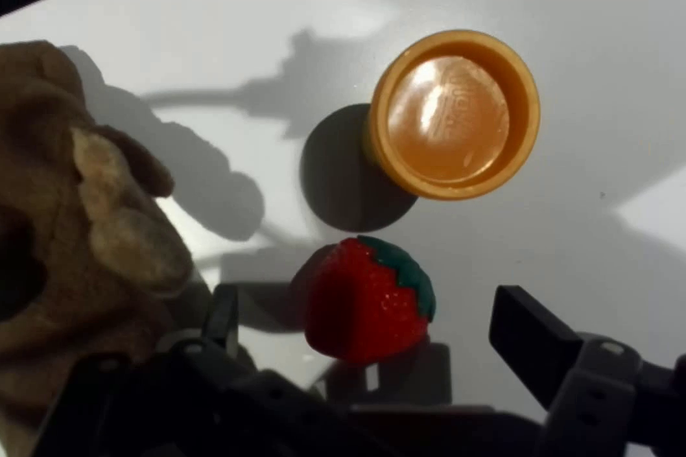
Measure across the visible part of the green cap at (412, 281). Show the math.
Physical size ≈ 3.2 cm
Endpoints: (377, 238), (434, 308)
Size in pixels = √((434 - 377)² + (308 - 238)²) = 90 px
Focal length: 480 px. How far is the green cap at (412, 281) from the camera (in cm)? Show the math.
Depth = focal length × physical size / size in pixels = 480 × 3.2 / 90 = 17.1 cm
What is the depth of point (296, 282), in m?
0.204
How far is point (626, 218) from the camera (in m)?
0.205
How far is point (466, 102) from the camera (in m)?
0.150
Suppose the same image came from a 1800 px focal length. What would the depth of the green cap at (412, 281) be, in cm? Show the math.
Depth = focal length × physical size / size in pixels = 1800 × 3.2 / 90 = 64.0 cm
